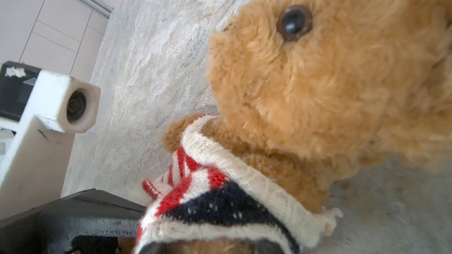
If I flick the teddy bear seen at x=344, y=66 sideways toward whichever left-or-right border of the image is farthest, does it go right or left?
Left
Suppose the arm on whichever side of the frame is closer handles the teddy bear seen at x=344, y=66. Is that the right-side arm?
Yes
